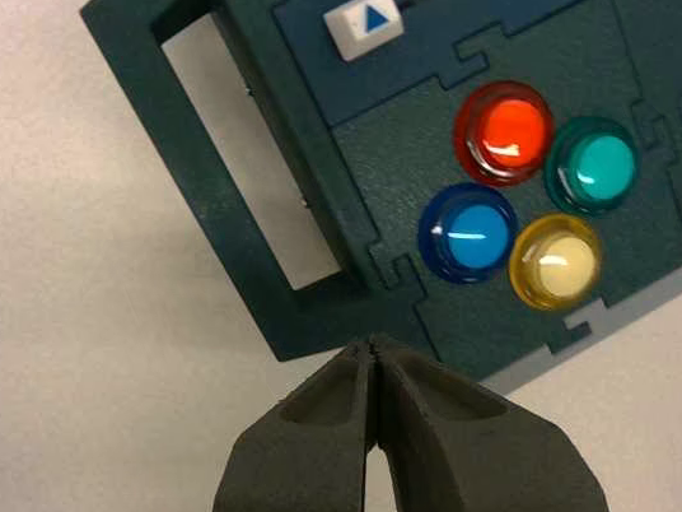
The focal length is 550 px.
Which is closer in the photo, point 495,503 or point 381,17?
point 495,503

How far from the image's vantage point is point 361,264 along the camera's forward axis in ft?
0.58

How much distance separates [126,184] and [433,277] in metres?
0.14

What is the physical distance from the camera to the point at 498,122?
16.8 centimetres

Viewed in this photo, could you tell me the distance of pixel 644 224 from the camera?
193 millimetres

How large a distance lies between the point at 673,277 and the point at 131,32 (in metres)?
0.20

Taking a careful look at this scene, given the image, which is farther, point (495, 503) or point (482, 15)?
point (482, 15)

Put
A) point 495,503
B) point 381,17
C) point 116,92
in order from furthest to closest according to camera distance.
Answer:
point 116,92 → point 381,17 → point 495,503

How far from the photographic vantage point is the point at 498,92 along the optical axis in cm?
17.0

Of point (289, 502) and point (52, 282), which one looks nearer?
point (289, 502)

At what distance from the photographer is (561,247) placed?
0.18 m

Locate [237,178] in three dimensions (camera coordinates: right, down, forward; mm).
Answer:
(-47, -35, 248)

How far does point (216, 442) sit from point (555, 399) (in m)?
0.18

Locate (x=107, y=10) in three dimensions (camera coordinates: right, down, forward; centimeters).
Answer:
(-6.4, -6.8, 15.1)

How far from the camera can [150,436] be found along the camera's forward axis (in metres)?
0.26

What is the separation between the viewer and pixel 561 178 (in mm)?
179

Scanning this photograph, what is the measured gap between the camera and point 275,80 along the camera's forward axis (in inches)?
6.34

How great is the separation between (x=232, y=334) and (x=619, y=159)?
0.582ft

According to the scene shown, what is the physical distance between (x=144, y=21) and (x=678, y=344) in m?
0.31

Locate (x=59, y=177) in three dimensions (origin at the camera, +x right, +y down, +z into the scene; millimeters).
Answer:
(-121, -34, 235)

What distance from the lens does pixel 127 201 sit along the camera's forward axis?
0.24 m

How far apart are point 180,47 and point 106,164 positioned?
59 millimetres

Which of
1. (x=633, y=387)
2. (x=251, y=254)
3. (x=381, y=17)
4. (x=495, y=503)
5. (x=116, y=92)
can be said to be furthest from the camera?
(x=633, y=387)
